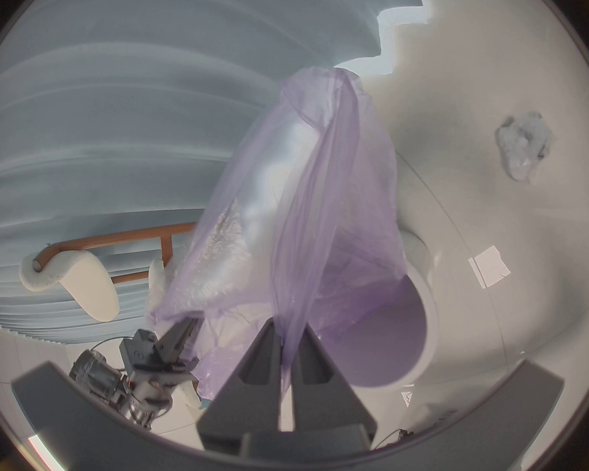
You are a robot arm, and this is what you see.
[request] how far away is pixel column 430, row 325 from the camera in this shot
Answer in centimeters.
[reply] 11.8 centimeters from the camera.
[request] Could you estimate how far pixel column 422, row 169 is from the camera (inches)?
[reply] Depth: 10.9 inches.
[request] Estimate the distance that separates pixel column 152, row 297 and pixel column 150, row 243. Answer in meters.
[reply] Somewhere around 0.319 meters.
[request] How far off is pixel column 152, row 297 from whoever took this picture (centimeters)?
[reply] Pixel column 152, row 297 sits about 28.1 centimeters away.
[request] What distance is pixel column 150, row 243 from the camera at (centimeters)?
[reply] Pixel column 150, row 243 sits about 49.5 centimeters away.
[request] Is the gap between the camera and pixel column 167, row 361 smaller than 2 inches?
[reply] no
